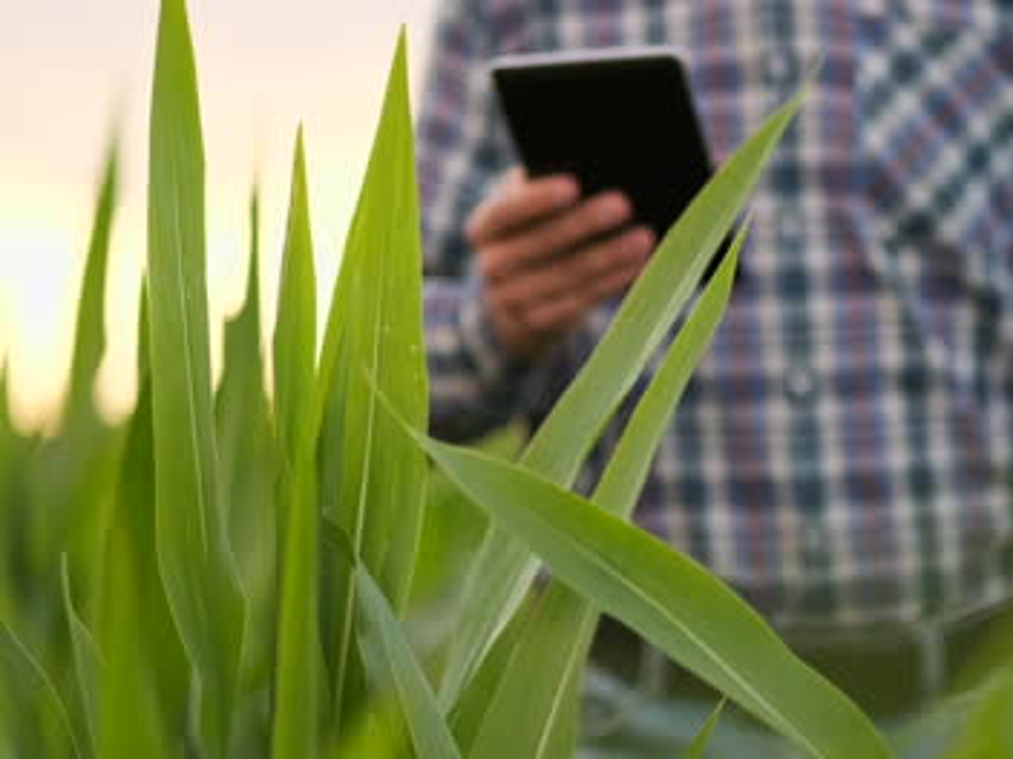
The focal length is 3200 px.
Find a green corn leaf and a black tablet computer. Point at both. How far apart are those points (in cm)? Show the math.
Green corn leaf: at (378, 366), depth ~ 117.9 cm
Black tablet computer: at (608, 125), depth ~ 201.6 cm
Offset in the image plane ~ 17.0 cm
Depth offset = 201.6 - 117.9 = 83.7 cm
Distance = sqrt(offset in the image plane**2 + depth offset**2) = sqrt(17.0**2 + 83.7**2) = 85.4 cm
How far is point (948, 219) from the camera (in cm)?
246.3
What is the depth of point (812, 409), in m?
2.484
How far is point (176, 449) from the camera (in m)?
1.153
